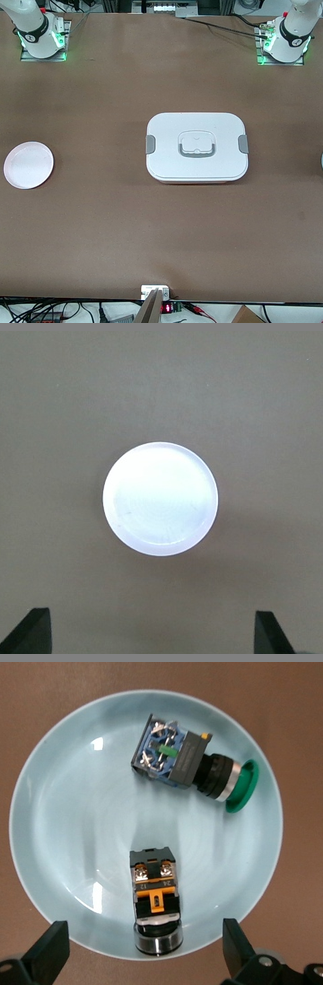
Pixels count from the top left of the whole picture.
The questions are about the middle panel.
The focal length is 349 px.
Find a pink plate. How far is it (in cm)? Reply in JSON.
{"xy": [160, 499], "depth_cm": 57.5}
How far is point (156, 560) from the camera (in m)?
0.59
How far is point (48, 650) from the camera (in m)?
0.15
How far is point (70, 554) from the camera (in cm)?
59.6
